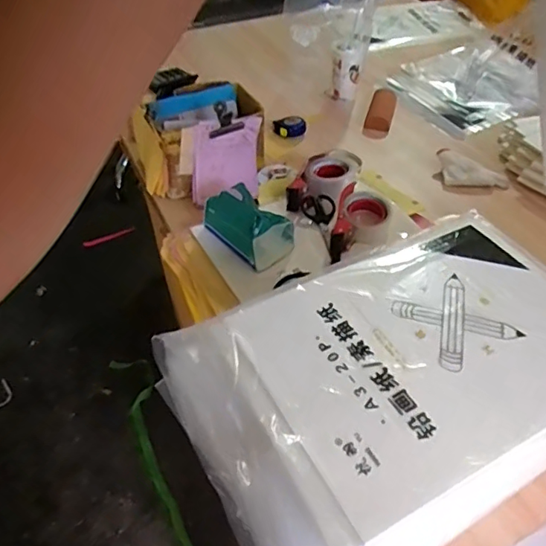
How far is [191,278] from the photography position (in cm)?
89.8

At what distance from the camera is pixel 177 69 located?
140.4 centimetres

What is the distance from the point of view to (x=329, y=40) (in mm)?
1332

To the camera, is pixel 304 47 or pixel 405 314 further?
pixel 304 47

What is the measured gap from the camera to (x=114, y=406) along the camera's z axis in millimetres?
1522

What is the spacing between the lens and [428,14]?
69.02 inches

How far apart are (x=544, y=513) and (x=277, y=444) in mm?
383

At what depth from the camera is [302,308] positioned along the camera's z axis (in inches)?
25.56

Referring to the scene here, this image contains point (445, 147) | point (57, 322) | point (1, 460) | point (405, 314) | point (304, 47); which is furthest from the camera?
point (57, 322)

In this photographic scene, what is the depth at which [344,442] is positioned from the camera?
53.6 cm

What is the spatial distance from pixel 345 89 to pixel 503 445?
1036mm

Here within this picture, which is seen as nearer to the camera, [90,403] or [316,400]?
[316,400]

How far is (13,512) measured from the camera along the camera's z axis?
134.1cm

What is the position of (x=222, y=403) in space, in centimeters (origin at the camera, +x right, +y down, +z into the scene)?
(-5.3, 13.7, 55.8)

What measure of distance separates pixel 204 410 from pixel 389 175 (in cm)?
76.8

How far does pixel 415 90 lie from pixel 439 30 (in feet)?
1.384

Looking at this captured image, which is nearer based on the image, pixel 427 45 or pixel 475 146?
pixel 475 146

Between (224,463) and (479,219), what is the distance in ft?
1.659

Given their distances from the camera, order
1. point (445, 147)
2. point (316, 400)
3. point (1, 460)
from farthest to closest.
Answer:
point (1, 460) → point (445, 147) → point (316, 400)

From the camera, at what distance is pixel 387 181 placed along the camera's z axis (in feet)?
3.728

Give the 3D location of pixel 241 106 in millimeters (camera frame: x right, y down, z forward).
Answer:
(-65, -341, 1094)

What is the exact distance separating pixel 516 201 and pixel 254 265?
0.584m

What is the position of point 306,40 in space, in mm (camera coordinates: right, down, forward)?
(82, -574, 1317)
